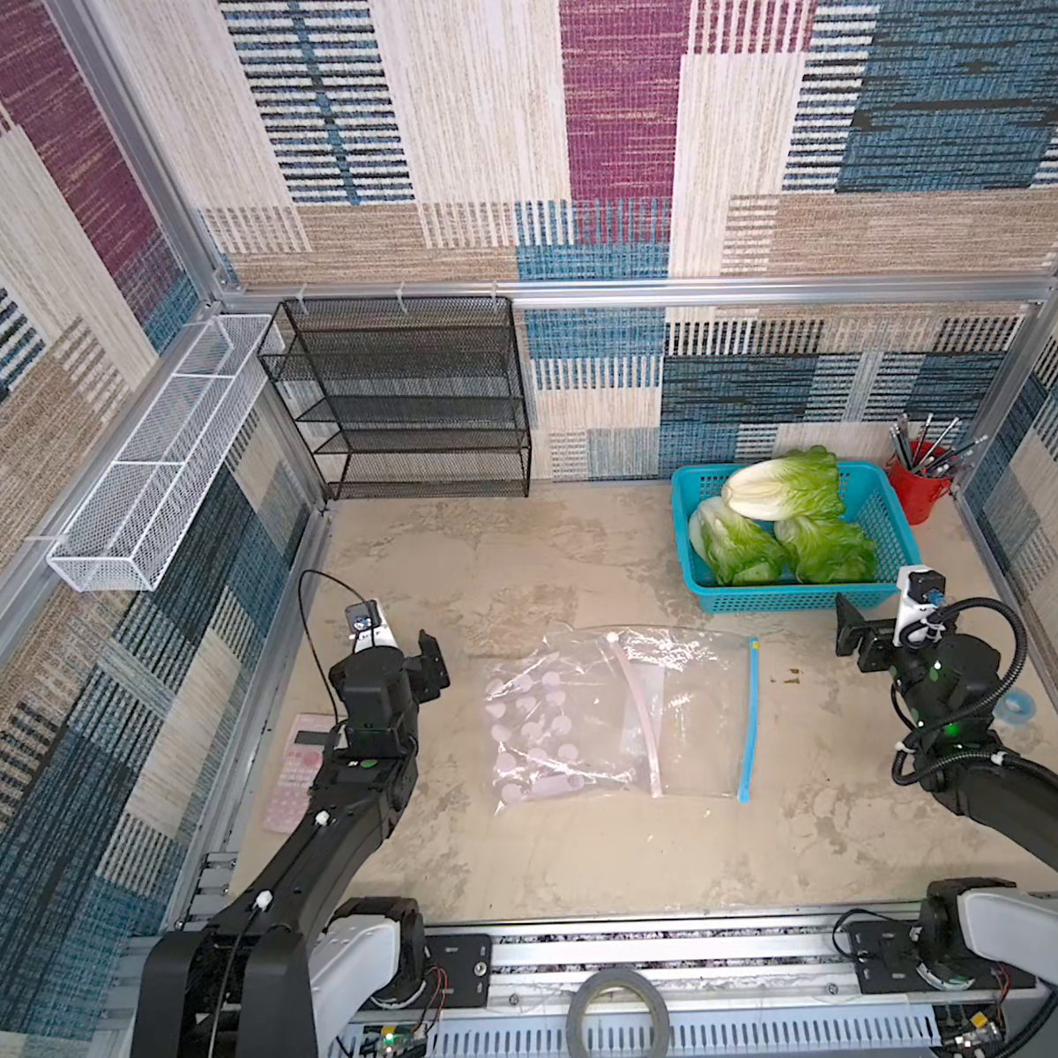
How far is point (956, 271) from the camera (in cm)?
95.9
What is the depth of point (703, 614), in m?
1.051
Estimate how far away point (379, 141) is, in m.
0.805
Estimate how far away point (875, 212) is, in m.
0.893
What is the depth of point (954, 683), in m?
0.665
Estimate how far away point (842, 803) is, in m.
0.868
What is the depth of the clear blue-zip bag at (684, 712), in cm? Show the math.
Actual size ~ 24.5 cm
Edge pixels: (680, 796), (687, 628)
Size in the image = sqrt((687 - 680)**2 + (796 - 628)**2) = 168 px
Focal length ~ 670 px
Depth = focal length * actual size / size in the image = 670 * 24.5 / 168 = 97.7 cm
